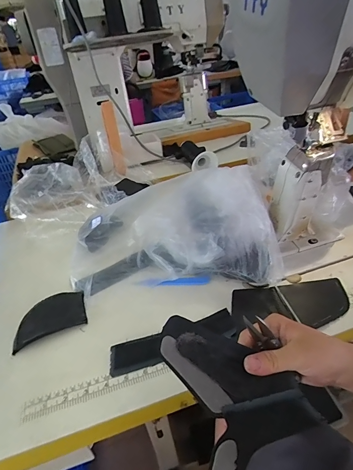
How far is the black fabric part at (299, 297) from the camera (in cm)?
46.5
